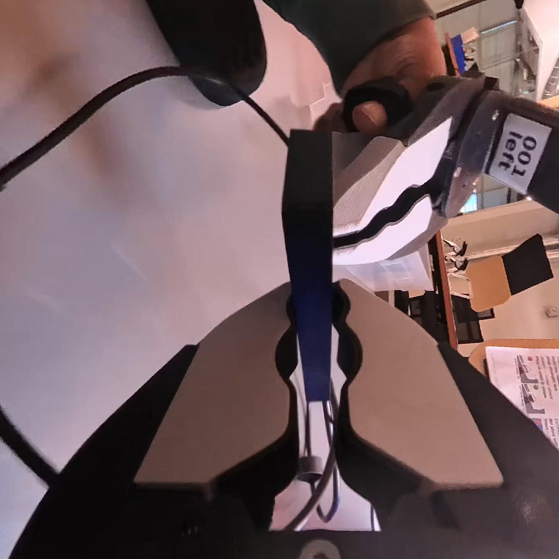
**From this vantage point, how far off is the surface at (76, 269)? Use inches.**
5.8

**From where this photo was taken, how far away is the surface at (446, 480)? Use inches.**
2.3

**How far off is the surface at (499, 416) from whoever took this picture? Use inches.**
2.7

